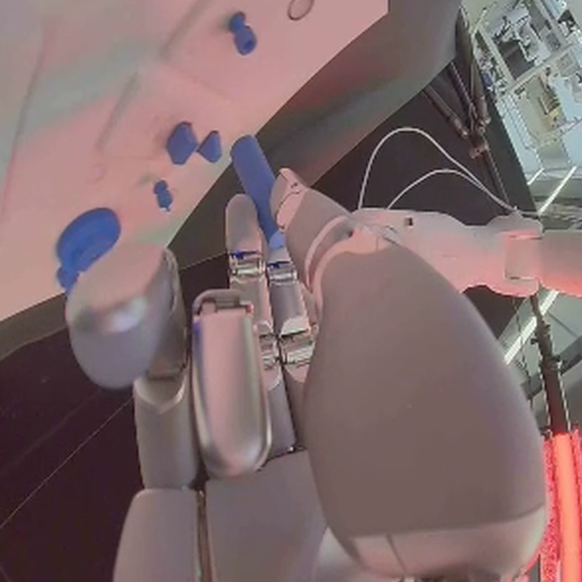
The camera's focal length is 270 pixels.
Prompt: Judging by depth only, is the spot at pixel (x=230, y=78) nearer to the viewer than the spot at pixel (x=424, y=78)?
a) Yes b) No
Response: a

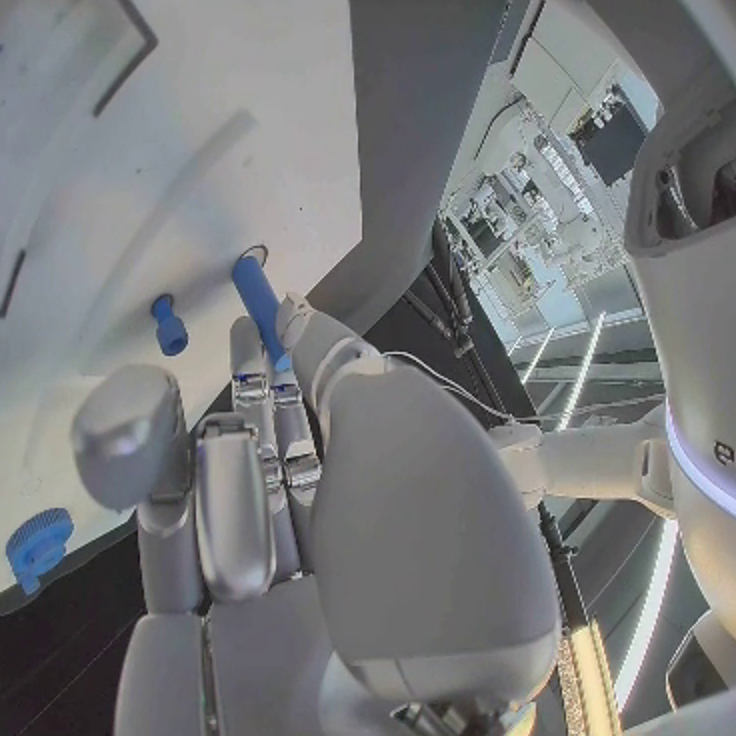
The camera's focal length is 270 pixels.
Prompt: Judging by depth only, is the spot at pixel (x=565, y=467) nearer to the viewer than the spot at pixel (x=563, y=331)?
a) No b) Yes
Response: b

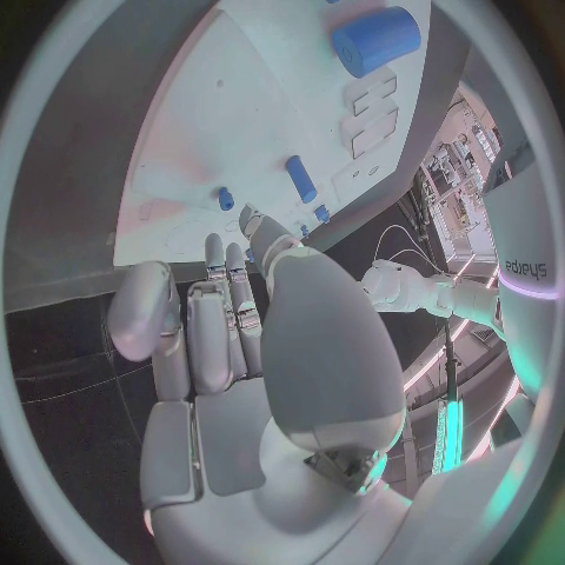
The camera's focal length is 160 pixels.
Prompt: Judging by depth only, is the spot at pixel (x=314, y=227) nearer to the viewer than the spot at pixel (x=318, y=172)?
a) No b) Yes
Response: a

